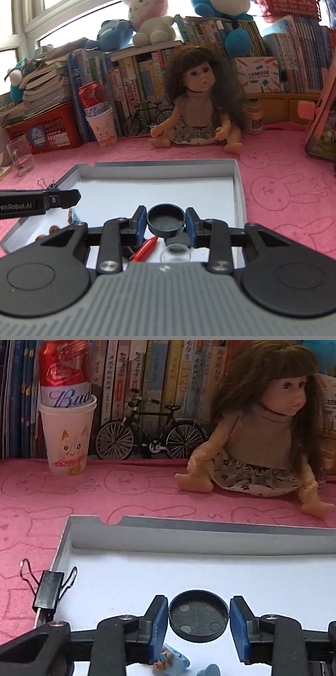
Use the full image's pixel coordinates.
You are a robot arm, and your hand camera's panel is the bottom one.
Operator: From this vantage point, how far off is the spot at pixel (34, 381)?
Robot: around 40.3 cm
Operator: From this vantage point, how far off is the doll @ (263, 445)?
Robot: around 42.5 cm
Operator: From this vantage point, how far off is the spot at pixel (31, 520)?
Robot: around 31.8 cm
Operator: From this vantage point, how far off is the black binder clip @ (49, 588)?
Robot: around 19.0 cm
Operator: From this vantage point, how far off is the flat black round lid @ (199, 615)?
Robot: around 16.3 cm
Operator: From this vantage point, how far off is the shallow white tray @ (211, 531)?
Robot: around 29.0 cm
